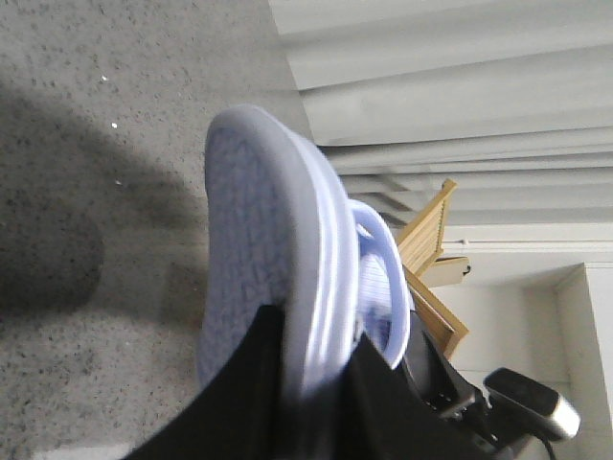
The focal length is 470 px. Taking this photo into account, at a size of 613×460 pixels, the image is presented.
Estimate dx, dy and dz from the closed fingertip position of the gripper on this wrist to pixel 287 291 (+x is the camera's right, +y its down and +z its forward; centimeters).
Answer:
(-0.4, -1.6, -1.7)

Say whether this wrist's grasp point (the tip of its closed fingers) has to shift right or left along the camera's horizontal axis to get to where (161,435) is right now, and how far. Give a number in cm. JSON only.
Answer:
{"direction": "left", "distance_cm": 2.0}

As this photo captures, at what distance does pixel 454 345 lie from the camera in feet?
2.94

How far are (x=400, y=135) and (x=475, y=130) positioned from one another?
0.446ft

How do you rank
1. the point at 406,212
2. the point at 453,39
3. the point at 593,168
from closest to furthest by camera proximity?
the point at 453,39 → the point at 593,168 → the point at 406,212

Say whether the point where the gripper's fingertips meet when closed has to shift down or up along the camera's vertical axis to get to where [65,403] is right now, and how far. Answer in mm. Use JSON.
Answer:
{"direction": "down", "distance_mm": 66}

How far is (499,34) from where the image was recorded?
0.67m

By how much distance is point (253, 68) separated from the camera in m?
0.56

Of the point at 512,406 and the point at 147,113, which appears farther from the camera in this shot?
the point at 512,406

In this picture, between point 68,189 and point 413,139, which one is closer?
point 68,189

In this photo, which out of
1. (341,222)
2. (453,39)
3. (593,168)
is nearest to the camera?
(341,222)

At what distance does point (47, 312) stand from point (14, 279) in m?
0.03

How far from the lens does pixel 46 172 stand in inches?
9.21

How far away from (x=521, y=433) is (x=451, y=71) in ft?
1.87

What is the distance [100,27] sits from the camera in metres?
0.28

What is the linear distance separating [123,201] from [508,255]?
4.706 ft

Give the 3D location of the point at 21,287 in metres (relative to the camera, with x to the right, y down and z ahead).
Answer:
(-0.131, 0.035, 0.218)

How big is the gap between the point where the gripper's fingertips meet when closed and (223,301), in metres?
0.06

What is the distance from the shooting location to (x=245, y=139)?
0.13 m

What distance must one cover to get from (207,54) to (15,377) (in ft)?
1.00

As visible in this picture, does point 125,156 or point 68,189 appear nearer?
point 68,189

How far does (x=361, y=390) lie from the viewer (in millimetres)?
79

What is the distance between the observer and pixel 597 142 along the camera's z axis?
88.7cm

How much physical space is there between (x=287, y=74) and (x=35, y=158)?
0.54m

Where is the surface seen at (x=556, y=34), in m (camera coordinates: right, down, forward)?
(0.344, -0.245, 0.659)

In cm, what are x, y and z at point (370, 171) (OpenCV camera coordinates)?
(14.9, -9.4, 111.4)

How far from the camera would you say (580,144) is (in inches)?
35.37
